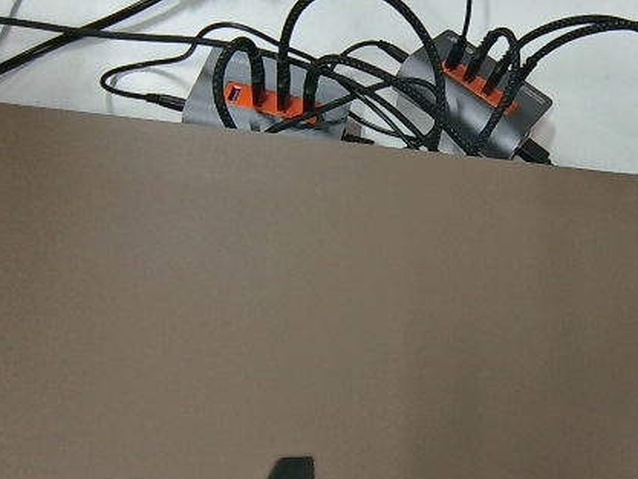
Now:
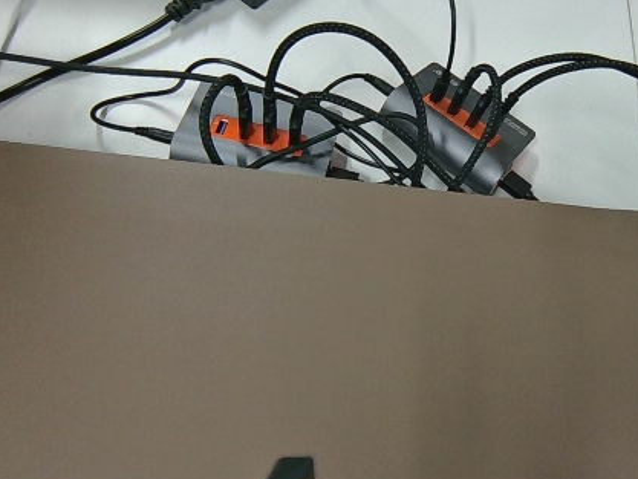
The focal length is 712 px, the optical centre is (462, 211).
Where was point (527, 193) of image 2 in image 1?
[545, 160]
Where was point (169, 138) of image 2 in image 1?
[180, 105]
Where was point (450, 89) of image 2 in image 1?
[466, 56]
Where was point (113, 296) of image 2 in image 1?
[127, 260]
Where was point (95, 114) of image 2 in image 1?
[105, 81]
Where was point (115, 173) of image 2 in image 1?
[127, 137]
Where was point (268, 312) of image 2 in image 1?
[285, 277]
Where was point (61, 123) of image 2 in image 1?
[72, 90]
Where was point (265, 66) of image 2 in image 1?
[278, 30]
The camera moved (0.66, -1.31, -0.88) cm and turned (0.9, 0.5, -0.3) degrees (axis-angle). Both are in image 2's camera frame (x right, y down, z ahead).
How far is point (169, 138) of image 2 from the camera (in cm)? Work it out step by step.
Same point in image 1: (180, 105)
Lens distortion: small
With the camera's turn undone = (180, 105) rotated by (-0.9, -0.5, 0.3) degrees = (174, 115)
Shift in y = 115 − 138 = -23 px
Pixels from centre = 115 − 211 = -96 px
Depth = (focal length × move down − pixels from centre × move ahead) / shift = (712 × (-1.31) − (-96) × (-0.88)) / (-23) = (-932.72 − 84.48) / (-23) = -1017.2 / (-23) = 44.2 cm
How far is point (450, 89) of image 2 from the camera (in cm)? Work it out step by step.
Same point in image 1: (466, 56)
Lens distortion: small
With the camera's turn undone = (466, 56) rotated by (-0.9, -0.5, 0.3) degrees = (461, 68)
Shift in y = 68 − 89 = -21 px
Pixels from centre = 68 − 211 = -143 px
Depth = (focal length × move down − pixels from centre × move ahead) / shift = (712 × (-1.31) − (-143) × (-0.88)) / (-21) = (-932.72 − 125.84) / (-21) = -1058.56 / (-21) = 50.4 cm
